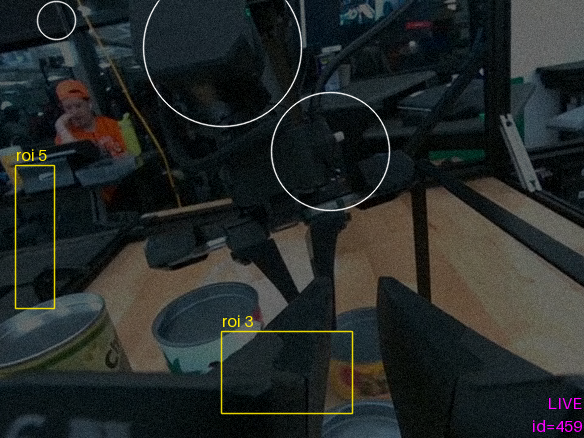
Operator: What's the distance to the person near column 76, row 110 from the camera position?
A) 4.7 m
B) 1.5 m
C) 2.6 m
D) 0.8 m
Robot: C
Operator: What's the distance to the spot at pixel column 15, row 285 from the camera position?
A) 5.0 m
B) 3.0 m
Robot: B
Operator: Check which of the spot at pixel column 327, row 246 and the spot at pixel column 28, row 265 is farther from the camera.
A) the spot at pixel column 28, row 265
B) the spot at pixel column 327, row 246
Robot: A
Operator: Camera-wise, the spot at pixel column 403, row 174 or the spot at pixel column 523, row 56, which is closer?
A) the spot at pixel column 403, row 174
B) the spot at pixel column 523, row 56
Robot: A
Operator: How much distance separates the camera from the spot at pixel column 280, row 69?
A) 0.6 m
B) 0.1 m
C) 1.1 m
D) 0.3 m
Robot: D
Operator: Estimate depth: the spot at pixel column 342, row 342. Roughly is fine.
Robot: 0.3 m
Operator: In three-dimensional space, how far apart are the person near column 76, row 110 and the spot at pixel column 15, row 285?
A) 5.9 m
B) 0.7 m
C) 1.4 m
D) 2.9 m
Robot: C
